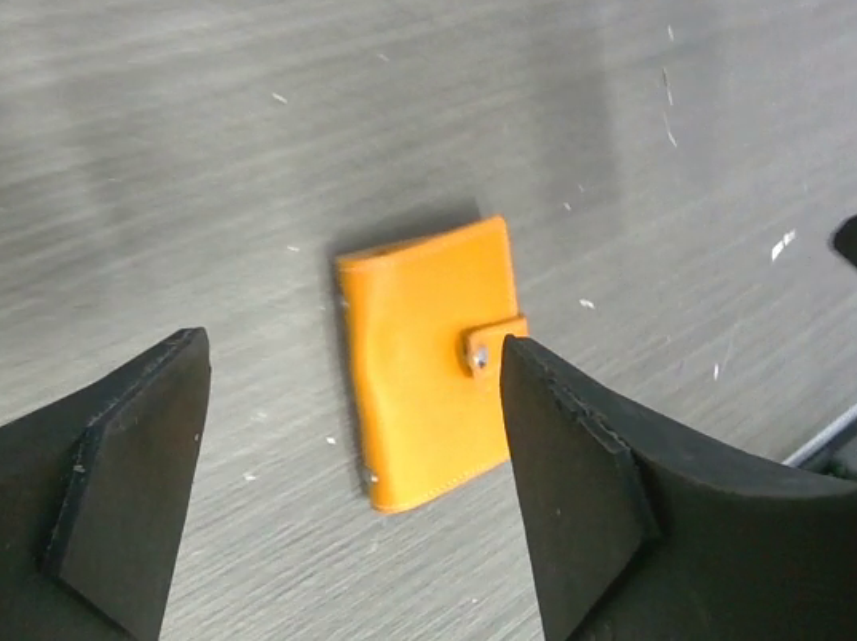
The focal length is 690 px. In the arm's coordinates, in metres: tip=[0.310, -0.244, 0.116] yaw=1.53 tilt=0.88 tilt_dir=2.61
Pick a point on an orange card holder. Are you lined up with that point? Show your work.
Orange card holder: at (426, 289)
Spot straight below the gripper: (206, 281)
Error right in the picture ≈ 0.080 m
Error up in the picture ≈ -0.008 m
Picture right, in the arm's axes = (cos(yaw), sin(yaw)) = (cos(1.53), sin(1.53)) = (0.041, 0.999)
Picture up, in the arm's axes = (-sin(yaw), cos(yaw)) = (-0.999, 0.041)
Move = error right · picture right + error up · picture up = 0.080 · (0.041, 0.999) + (-0.008) · (-0.999, 0.041) = (0.011, 0.080) m
Goal = tip + move = (0.310, -0.244) + (0.011, 0.080) = (0.321, -0.164) m
Length of the move = √(0.011² + 0.080²) = 0.081 m
Lined up (within 0.02 m)? 0.081 ≥ 0.02, so no
